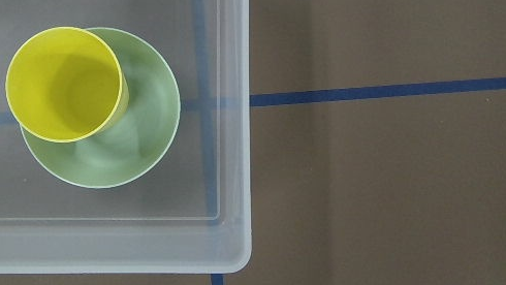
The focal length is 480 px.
Prompt: In the image, to move the pale green bowl at column 115, row 156 to the yellow cup, is the direction down or up?
Response: up

Prompt: Is the yellow cup more than 200 mm in width?
Response: no

